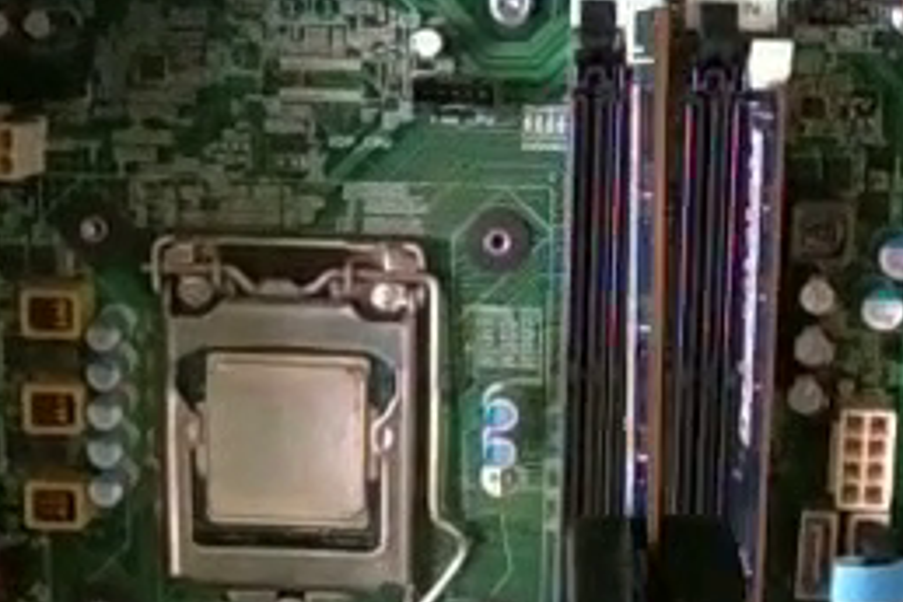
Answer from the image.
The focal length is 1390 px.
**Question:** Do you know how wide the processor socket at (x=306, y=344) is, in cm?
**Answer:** My estimate is 4.9 cm.

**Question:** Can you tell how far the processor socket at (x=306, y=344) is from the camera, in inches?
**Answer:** Around 10.0 in.

